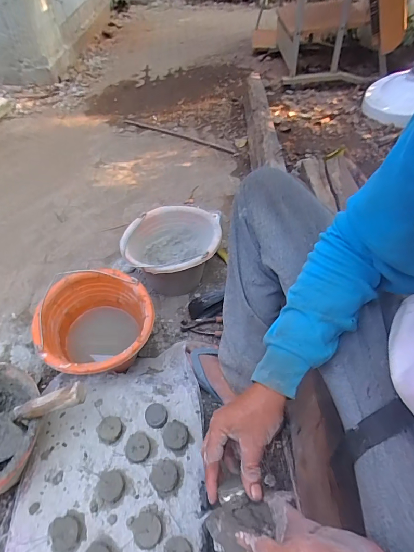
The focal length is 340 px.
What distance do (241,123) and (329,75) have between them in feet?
1.824

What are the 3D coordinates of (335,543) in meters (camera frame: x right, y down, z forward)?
(0.104, 0.222, 0.295)

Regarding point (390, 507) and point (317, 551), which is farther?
point (390, 507)

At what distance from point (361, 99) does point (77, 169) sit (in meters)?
1.334

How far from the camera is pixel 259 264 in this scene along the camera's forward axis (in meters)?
0.601

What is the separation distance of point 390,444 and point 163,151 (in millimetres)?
1375

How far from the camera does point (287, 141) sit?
4.885ft

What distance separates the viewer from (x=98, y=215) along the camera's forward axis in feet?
3.937

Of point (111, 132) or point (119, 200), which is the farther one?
point (111, 132)

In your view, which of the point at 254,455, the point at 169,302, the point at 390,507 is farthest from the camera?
the point at 169,302

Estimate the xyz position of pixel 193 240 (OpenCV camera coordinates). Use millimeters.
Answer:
(-47, -105, 981)

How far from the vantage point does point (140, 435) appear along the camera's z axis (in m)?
0.624

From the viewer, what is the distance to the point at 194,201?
1.244 meters

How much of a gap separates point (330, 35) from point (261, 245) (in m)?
2.089

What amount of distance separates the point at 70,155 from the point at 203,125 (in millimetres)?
639

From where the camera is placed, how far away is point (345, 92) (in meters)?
1.710

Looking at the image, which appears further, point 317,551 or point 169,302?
point 169,302

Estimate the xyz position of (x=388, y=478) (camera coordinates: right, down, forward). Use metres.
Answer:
(0.179, 0.204, 0.363)

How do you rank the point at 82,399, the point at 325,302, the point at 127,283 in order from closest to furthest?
the point at 325,302 → the point at 82,399 → the point at 127,283

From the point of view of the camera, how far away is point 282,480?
0.655m

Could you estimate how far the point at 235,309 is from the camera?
679 millimetres

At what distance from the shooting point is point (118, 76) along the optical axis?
2081mm

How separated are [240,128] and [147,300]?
44.84 inches
